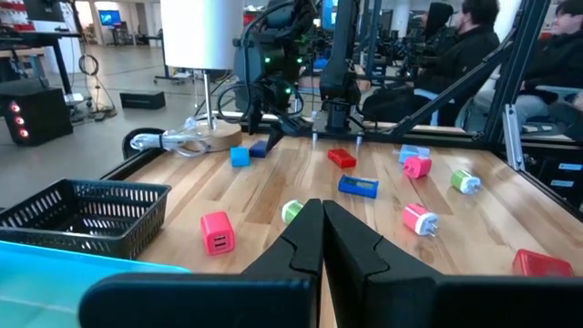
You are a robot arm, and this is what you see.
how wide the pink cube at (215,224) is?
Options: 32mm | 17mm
32mm
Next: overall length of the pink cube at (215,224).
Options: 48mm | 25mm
48mm
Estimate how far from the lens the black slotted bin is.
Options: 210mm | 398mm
398mm
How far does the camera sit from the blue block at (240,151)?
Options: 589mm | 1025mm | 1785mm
589mm
